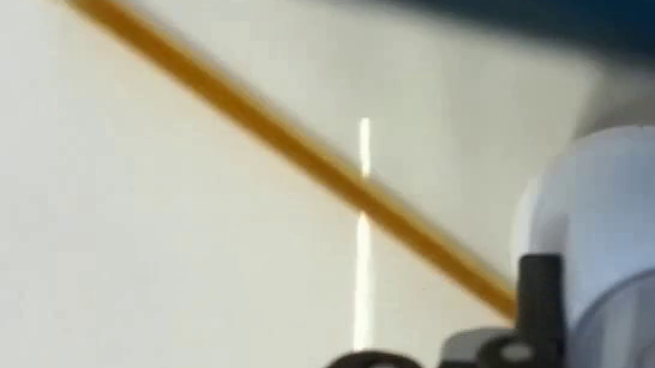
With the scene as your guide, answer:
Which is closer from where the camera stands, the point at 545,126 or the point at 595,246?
the point at 595,246

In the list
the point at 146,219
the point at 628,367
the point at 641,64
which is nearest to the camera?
the point at 628,367

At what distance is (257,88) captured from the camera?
0.616ft

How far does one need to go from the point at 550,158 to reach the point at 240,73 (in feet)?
0.228

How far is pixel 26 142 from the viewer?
194mm

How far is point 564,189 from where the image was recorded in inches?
6.94

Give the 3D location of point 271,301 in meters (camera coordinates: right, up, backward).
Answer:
(-0.013, -0.028, -0.212)

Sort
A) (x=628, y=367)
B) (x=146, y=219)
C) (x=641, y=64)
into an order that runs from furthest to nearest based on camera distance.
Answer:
(x=146, y=219), (x=641, y=64), (x=628, y=367)

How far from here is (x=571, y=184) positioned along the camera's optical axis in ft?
0.573

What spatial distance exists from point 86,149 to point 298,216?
0.045 meters

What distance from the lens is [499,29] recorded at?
0.176 m

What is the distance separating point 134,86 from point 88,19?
0.015m

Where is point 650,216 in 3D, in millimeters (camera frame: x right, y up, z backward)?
(56, -6, -147)

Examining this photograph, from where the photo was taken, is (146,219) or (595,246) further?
(146,219)

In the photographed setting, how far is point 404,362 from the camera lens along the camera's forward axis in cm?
12.1

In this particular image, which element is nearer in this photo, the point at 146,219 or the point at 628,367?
the point at 628,367

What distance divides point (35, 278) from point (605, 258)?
0.423 ft

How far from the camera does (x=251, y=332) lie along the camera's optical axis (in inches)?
8.52

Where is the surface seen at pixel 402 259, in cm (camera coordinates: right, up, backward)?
(1.8, -1.8, -20.7)

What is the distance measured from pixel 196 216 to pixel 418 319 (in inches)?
2.29

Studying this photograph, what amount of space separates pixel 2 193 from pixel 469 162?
99 millimetres

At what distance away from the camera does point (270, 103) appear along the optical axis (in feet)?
0.621

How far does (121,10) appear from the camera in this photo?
0.593 ft
